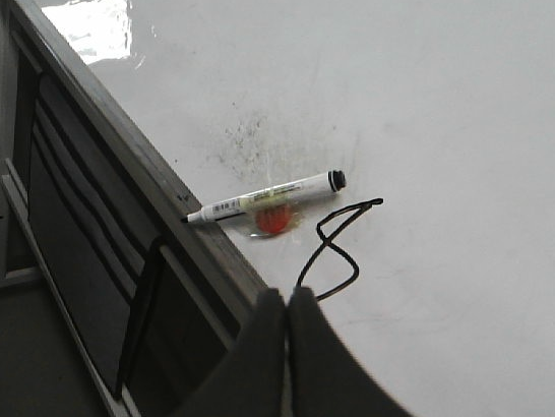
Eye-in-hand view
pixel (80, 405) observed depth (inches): 44.9
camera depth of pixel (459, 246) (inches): 12.5
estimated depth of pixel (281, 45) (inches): 17.8
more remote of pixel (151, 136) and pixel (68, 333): pixel (68, 333)
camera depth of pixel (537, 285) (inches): 11.4
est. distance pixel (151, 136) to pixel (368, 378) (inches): 17.1
